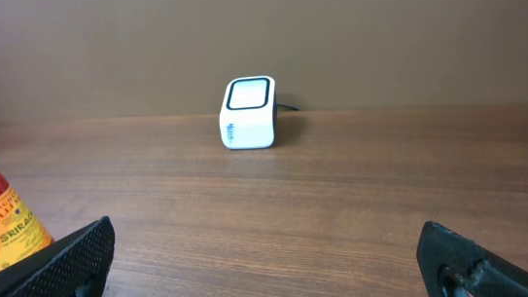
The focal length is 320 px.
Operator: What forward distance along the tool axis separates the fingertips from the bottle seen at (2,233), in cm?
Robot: 13.1
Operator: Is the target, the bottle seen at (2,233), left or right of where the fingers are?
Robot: left
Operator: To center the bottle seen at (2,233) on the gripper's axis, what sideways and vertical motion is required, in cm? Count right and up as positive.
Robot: -22.8, -12.9
